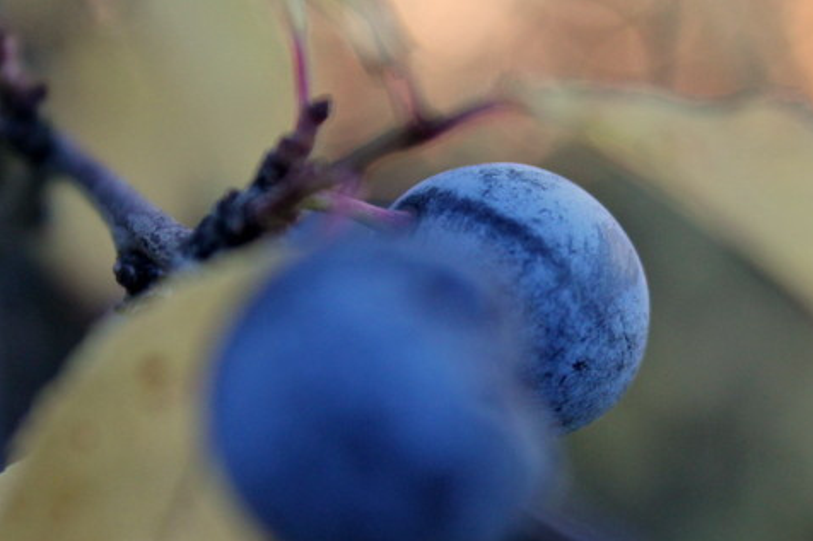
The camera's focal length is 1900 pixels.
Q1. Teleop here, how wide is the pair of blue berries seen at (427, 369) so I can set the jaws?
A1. Approx. 1.3 cm

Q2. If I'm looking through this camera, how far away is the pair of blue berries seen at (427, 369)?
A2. Approx. 7.5 cm

